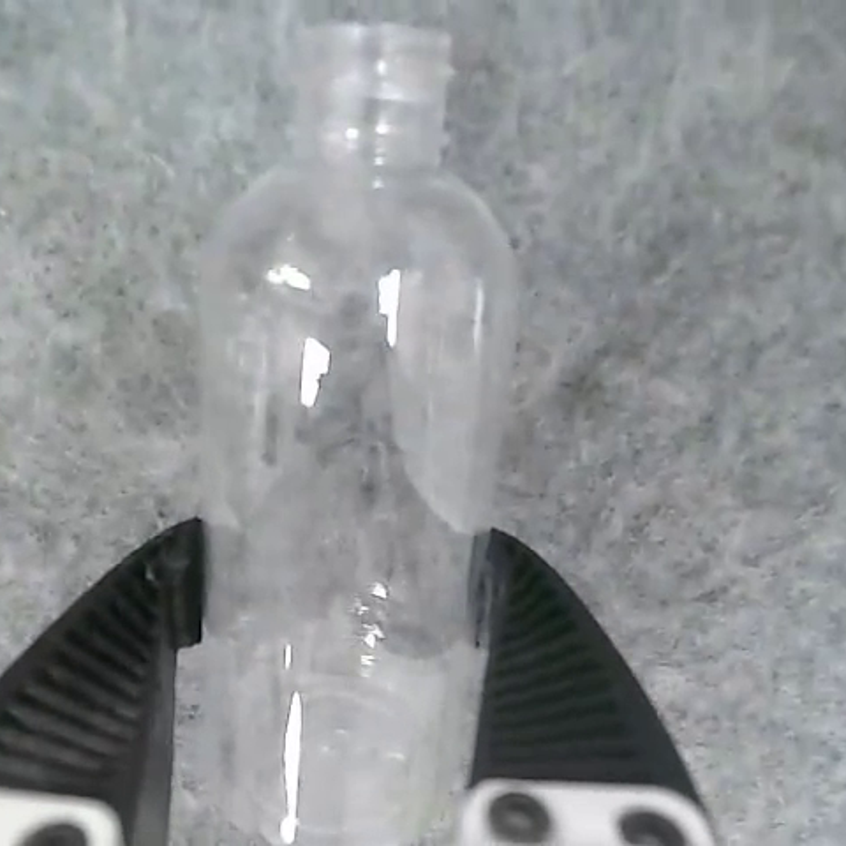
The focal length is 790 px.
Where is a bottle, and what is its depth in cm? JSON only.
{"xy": [356, 300], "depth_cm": 11.1}
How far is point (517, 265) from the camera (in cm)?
11.7
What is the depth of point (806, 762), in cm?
15.7
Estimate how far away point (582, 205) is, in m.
0.115
